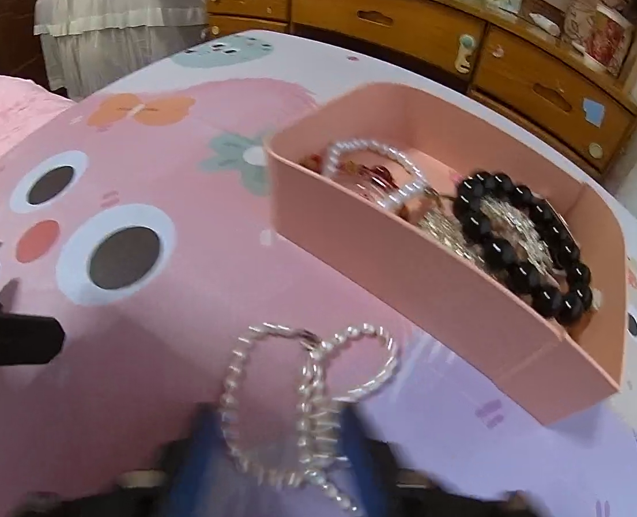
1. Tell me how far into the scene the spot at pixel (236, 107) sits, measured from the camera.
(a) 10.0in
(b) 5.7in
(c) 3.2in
a
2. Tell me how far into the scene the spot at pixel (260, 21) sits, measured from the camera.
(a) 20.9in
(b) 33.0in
b
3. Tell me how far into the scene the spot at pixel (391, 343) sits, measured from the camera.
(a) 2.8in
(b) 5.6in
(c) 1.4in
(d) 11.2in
b
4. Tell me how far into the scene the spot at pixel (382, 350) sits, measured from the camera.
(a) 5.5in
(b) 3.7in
a
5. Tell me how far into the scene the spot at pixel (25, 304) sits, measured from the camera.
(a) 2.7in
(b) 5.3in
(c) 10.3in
b
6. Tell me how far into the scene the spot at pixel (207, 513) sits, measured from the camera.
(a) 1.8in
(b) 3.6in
b
